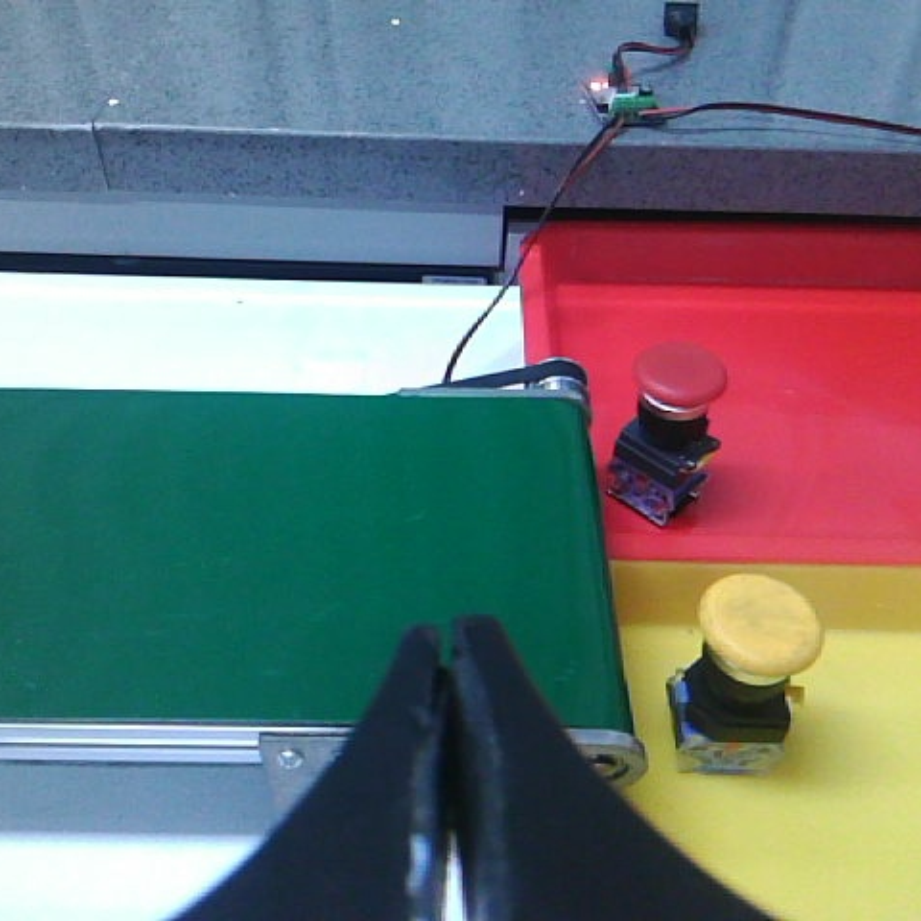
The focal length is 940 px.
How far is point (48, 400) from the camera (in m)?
0.38
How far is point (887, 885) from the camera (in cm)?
31.1
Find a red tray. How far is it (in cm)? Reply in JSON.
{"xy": [889, 413], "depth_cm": 48.4}
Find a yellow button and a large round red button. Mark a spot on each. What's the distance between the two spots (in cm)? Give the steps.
Yellow button: pixel (760, 624), depth ≈ 29.4 cm
Large round red button: pixel (680, 375), depth ≈ 38.3 cm
Offset across the image ≈ 8.4 cm
Depth offset = 38.3 − 29.4 = 8.9 cm
Straight-line distance = √(offset across the image² + depth offset²) = √(8.4² + 8.9²) = 12.2 cm
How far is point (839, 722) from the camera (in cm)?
35.4
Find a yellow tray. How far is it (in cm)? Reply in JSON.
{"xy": [910, 804], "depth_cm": 33.1}
